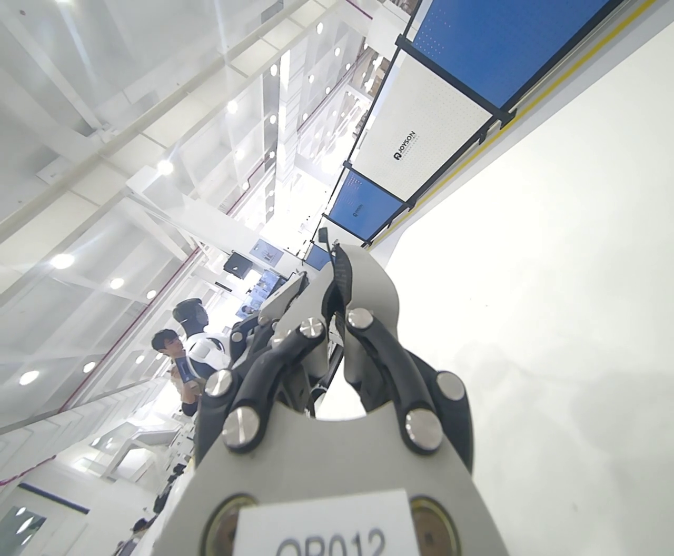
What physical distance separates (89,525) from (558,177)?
6.763m

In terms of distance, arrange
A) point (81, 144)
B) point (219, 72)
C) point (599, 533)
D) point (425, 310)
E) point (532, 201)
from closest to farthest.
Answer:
point (599, 533) < point (532, 201) < point (425, 310) < point (81, 144) < point (219, 72)

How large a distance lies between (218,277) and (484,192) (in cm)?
728.8

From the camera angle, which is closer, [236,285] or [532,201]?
[532,201]

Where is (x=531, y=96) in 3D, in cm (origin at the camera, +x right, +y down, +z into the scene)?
(137.5, -122.4, 170.9)

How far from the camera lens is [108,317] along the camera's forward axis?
18.009ft

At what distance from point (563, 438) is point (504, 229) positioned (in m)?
0.226

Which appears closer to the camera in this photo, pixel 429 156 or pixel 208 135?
pixel 429 156

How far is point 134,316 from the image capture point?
6177 millimetres

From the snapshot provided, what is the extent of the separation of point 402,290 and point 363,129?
8.267 feet

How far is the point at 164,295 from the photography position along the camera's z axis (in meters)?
6.130

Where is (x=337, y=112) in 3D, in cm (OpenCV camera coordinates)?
(-8.3, -483.8, 748.7)

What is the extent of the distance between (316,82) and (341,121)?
129.5 centimetres

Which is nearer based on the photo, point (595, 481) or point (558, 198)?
point (595, 481)

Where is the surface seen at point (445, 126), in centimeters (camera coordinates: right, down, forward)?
(95.7, -126.6, 215.8)

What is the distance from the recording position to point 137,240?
17.893 ft

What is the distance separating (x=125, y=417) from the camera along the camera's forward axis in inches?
225.61

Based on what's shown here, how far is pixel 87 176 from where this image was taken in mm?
4067

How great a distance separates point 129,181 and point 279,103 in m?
4.533

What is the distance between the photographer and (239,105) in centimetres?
605.2

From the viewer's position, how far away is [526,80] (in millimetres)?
1694

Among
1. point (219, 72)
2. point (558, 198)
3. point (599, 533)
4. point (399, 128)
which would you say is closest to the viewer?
point (599, 533)

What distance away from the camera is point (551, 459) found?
0.142m
